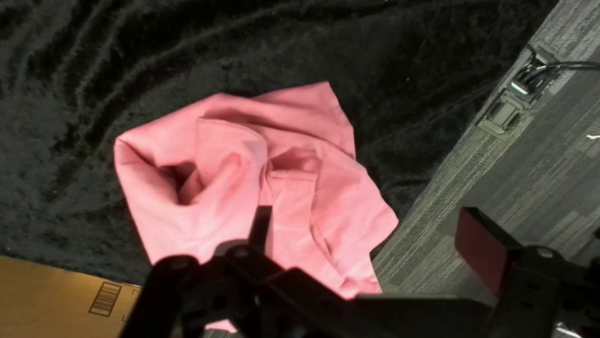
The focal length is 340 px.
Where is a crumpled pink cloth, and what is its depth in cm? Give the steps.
Pixel: (290, 197)
Endpoints: (130, 212), (376, 186)
Size in the image = √((376 − 130)² + (212 − 186)²) = 247 px
Real size ≈ 16.2 cm
Distance from the camera = focal length × real size ÷ size in the image = 340 × 16.2 ÷ 247 = 22.3 cm
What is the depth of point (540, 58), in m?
1.145
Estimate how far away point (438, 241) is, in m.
1.550
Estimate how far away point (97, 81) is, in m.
0.209
